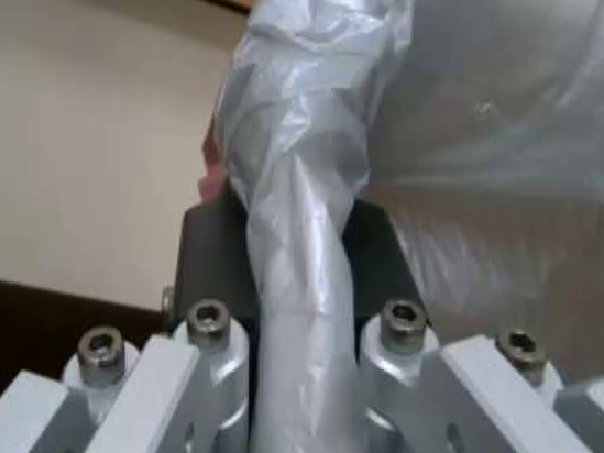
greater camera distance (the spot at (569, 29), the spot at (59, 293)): The spot at (59, 293).
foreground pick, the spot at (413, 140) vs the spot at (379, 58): The spot at (379, 58).
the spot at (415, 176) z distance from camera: 173 millimeters.
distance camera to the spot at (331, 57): 121 millimeters.
